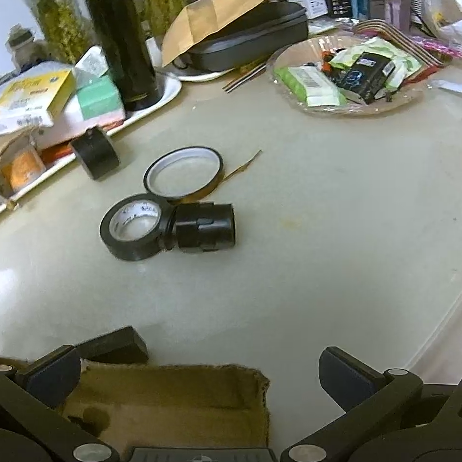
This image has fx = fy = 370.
If the left and right halves of the photo were swapped, would the black cylinder seen at (96,151) end up in the right half?
yes
If you swept your eyes up from the bottom edge of the picture, which of the black tape roll or the black cylinder seen at (96,151) would you come to first?
the black tape roll
From the camera's own point of view, is the black tape roll toward its left or right?
left
